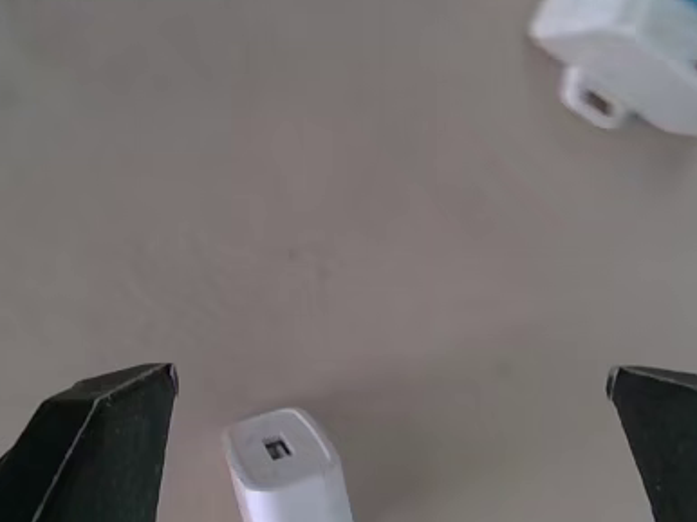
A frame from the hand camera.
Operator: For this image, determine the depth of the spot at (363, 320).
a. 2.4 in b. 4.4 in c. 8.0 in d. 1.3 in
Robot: c. 8.0 in
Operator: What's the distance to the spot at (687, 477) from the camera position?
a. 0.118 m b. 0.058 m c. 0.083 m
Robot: c. 0.083 m
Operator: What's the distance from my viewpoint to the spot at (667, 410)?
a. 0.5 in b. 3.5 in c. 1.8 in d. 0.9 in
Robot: b. 3.5 in
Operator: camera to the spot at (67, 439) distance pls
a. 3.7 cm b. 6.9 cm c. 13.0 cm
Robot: b. 6.9 cm
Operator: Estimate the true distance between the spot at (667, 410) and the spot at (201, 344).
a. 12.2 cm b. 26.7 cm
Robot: a. 12.2 cm
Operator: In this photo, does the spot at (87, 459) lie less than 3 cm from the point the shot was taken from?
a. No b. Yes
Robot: a. No
